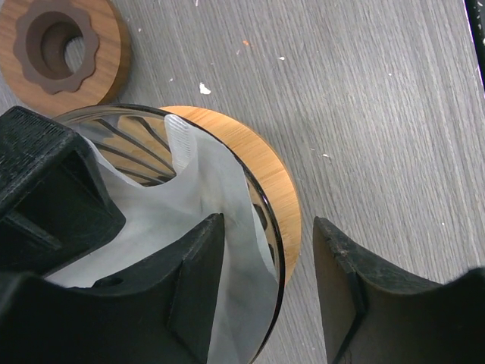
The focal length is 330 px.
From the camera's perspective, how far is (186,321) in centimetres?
8.5

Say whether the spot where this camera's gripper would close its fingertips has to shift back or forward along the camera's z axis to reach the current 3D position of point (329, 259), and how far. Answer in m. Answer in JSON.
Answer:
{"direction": "back", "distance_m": 0.048}

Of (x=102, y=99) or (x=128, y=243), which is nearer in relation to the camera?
(x=128, y=243)

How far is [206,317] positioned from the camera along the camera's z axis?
0.110 meters

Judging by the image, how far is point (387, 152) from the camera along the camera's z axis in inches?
9.04

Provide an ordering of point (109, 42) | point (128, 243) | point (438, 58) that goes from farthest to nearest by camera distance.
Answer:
point (109, 42) > point (438, 58) > point (128, 243)

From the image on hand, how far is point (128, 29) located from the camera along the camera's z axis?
0.261m

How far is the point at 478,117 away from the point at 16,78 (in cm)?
33.5

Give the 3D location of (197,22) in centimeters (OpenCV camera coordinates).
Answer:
(-3.3, -11.9, 24.8)

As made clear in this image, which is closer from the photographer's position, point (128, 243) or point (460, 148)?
point (128, 243)

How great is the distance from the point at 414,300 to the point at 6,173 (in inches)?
3.95

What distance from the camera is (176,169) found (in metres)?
0.150

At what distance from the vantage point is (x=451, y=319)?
38 millimetres

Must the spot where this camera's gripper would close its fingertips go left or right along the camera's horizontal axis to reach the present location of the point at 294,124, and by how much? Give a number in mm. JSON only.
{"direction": "right", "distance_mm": 27}

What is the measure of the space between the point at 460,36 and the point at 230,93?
166 mm

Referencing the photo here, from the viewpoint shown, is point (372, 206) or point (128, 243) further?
point (372, 206)

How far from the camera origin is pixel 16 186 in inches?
3.56

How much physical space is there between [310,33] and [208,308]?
0.199 meters

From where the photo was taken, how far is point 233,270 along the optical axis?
153 millimetres

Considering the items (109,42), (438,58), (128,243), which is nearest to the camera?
(128,243)

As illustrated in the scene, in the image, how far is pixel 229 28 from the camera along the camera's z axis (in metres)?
0.244

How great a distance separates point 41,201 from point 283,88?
0.179m

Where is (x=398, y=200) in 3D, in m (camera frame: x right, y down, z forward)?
(0.115, 0.014, 0.232)

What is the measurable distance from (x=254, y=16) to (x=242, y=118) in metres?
0.073

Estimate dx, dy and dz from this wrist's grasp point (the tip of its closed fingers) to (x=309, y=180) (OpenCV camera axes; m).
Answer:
(0.039, -0.020, 0.096)

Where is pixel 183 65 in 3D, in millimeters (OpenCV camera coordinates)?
(-44, -89, 255)

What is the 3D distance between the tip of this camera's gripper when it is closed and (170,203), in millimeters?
46
